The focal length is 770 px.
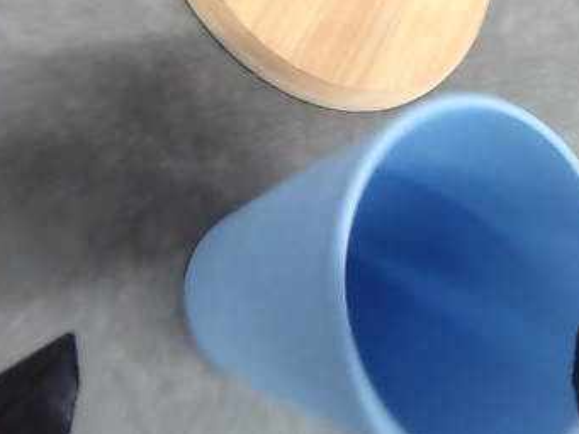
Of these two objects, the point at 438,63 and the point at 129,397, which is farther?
the point at 438,63

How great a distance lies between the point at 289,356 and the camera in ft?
0.556

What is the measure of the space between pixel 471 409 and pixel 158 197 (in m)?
0.116

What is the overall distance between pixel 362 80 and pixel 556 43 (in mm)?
126

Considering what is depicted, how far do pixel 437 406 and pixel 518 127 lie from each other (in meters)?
0.075

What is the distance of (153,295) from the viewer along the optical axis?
24.3 cm

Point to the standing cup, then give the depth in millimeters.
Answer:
(444, 292), 231 millimeters

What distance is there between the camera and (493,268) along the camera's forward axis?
214mm

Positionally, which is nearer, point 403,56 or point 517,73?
point 403,56

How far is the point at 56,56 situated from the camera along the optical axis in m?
0.236

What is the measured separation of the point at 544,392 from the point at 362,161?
0.076 metres

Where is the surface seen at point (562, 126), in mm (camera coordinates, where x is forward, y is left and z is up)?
(345, -125, 41)

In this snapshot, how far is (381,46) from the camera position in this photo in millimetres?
283

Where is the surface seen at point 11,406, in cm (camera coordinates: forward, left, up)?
(10.4, 3.6, -2.4)

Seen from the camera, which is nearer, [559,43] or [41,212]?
[41,212]

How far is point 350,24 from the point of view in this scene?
277 mm

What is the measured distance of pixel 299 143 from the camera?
0.902 feet

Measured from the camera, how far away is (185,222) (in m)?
0.251
